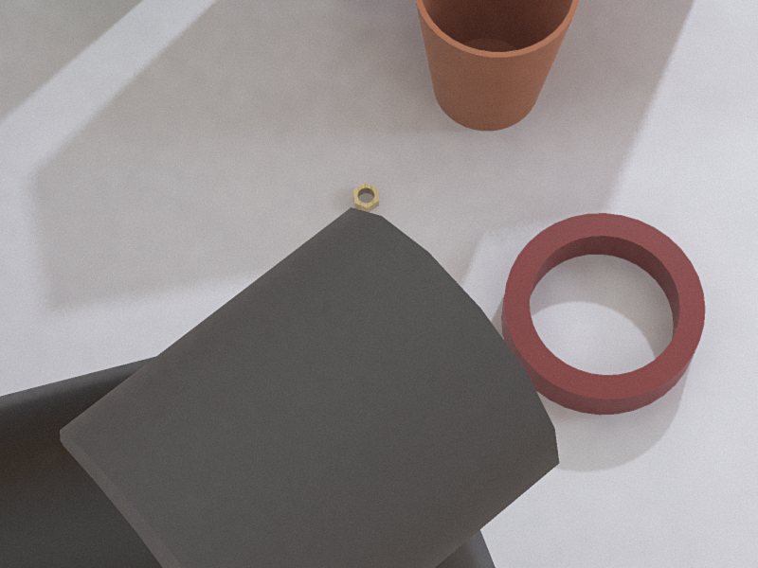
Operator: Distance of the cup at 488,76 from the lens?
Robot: 96.6 centimeters
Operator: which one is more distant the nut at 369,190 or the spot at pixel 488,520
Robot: the nut at 369,190
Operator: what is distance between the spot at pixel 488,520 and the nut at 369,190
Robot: 45.8 centimeters
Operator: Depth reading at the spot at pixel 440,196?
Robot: 102.7 centimeters
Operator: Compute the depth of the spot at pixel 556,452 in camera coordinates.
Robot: 58.5 centimeters
